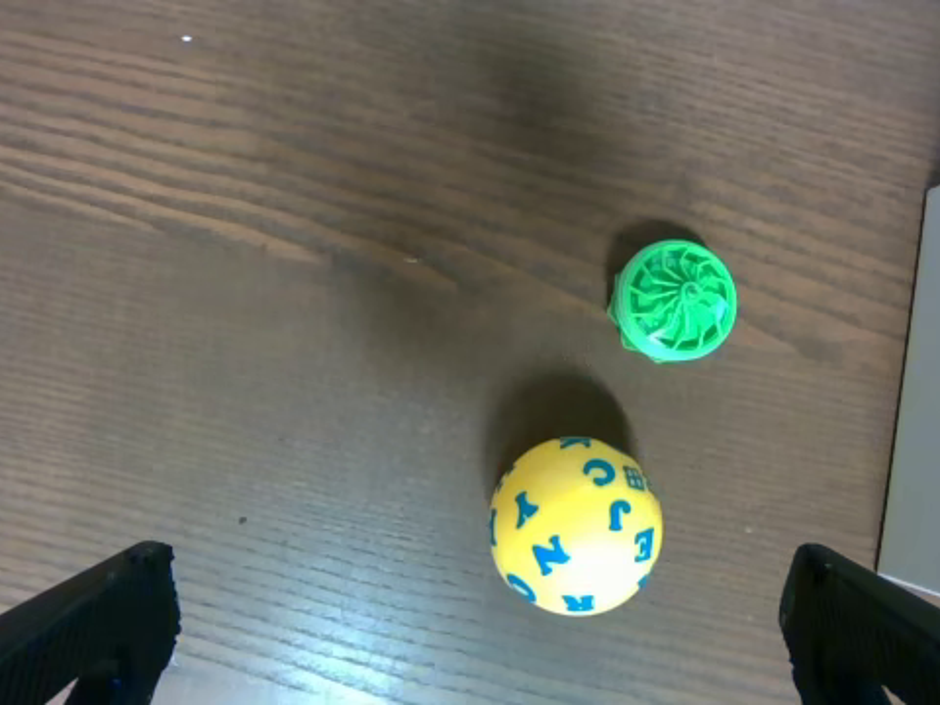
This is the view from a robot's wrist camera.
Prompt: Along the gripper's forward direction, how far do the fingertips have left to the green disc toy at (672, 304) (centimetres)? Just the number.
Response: 17.5

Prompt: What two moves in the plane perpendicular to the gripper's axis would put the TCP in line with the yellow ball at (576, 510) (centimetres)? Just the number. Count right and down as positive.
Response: 3.7, 7.2

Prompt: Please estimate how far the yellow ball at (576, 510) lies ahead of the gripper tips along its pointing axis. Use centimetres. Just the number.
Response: 10.2

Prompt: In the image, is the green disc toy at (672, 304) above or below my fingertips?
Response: Above.

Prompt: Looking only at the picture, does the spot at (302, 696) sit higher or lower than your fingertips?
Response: Lower.

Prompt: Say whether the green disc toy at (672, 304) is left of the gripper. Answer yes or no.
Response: No.

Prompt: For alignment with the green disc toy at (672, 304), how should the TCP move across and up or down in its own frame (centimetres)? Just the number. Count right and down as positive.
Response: 8.4, 2.6

